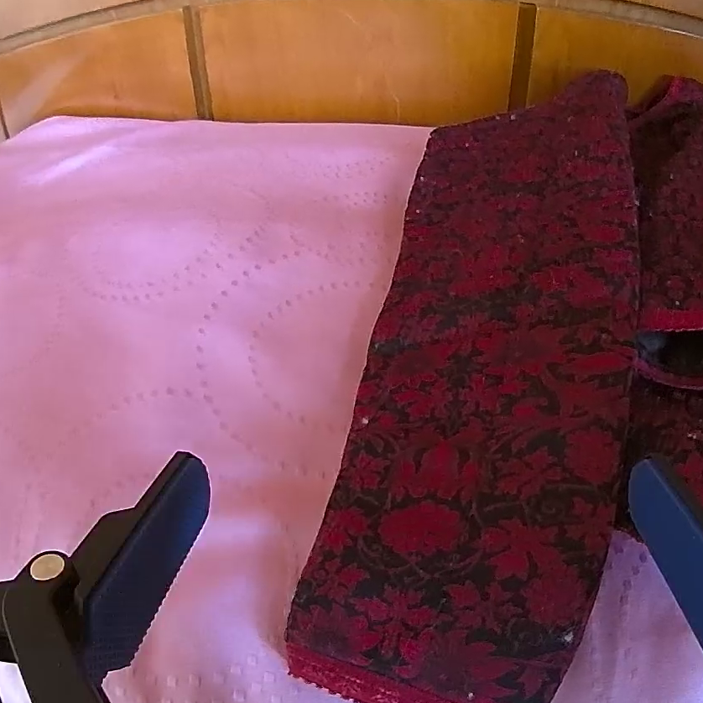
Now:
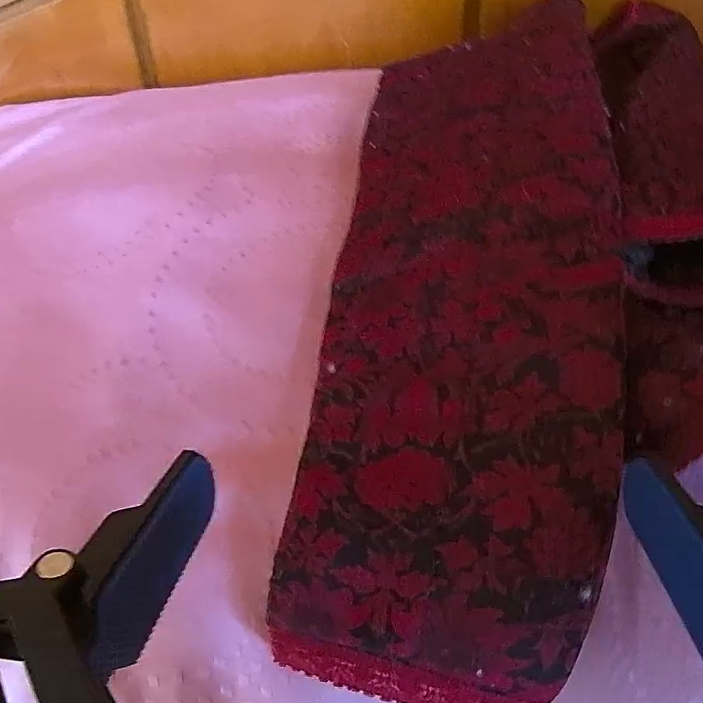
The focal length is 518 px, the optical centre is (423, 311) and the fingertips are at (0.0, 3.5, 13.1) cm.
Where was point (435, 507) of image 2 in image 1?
[447, 554]
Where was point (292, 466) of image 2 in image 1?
[321, 505]
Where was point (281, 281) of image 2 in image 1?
[324, 334]
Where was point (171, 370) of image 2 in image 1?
[215, 405]
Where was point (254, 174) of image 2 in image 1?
[303, 226]
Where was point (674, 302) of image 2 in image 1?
[680, 386]
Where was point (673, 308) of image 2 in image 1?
[678, 391]
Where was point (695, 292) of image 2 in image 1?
[700, 378]
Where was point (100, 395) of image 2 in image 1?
[144, 419]
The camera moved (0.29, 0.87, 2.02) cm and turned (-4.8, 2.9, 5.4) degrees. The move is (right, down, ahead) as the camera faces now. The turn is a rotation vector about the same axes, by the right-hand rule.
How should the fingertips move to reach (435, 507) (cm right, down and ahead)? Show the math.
In image 1: (447, 554)
Lens distortion: too large to triangulate
Depth ≈ 12.8 cm
Right of the camera ≈ 0.3 cm
Down from the camera ≈ 5.1 cm
Offset = (right, down, depth) − fingertips = (0.3, 5.1, 12.8) − (0.0, 3.5, 13.1) = (0.3, 1.6, -0.3) cm
Between the fingers? maybe
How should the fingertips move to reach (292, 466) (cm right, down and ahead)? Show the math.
In image 1: (321, 505)
Lens distortion: too large to triangulate
Depth ≈ 16.5 cm
Right of the camera ≈ -4.4 cm
Down from the camera ≈ 5.2 cm
Offset = (right, down, depth) − fingertips = (-4.4, 5.2, 16.5) − (0.0, 3.5, 13.1) = (-4.4, 1.7, 3.4) cm
Between the fingers? no
